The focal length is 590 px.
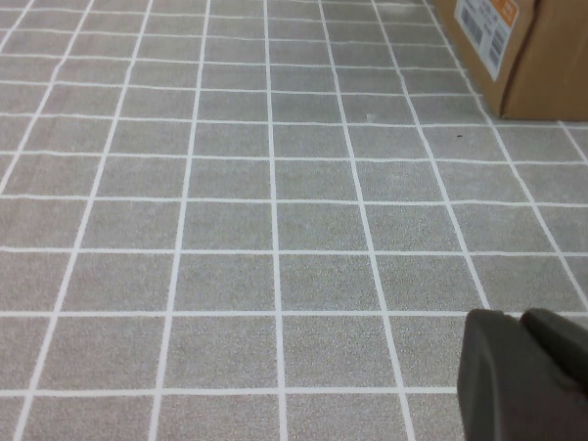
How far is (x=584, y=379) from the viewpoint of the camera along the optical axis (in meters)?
0.082

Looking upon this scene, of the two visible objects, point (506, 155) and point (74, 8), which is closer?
point (506, 155)

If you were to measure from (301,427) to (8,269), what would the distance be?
0.156m

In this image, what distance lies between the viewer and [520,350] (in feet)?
0.297

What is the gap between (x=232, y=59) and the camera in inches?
17.49

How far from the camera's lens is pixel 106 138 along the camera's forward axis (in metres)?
0.359

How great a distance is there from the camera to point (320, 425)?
22.8cm

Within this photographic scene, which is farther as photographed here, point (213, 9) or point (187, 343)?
point (213, 9)

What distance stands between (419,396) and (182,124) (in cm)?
22.5

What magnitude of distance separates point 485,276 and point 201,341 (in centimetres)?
14.2

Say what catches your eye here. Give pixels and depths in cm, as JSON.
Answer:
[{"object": "shoe box", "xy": [556, 54], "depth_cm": 36.9}]

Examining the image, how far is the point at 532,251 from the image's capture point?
12.18 inches

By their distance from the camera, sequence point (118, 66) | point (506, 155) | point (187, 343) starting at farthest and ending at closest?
point (118, 66), point (506, 155), point (187, 343)

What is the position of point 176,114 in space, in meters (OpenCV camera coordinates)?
(-0.075, -0.068, 0.383)

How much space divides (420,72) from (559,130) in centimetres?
10.7

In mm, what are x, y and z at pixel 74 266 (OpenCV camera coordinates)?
(-104, 22, 281)

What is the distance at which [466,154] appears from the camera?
1.218 ft

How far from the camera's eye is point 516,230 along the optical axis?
321 millimetres
